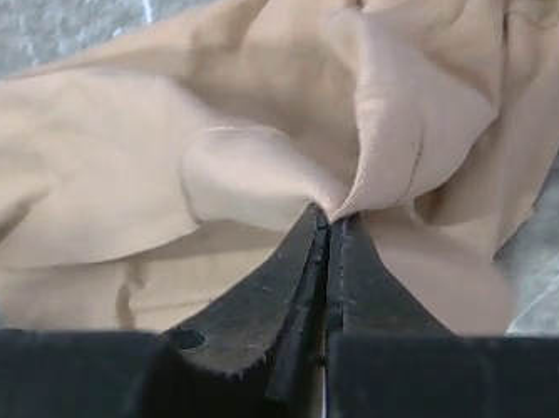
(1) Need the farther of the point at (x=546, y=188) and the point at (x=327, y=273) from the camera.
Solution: The point at (x=546, y=188)
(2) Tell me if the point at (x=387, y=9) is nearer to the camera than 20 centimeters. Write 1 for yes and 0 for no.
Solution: 0
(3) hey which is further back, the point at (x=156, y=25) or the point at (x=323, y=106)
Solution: The point at (x=156, y=25)
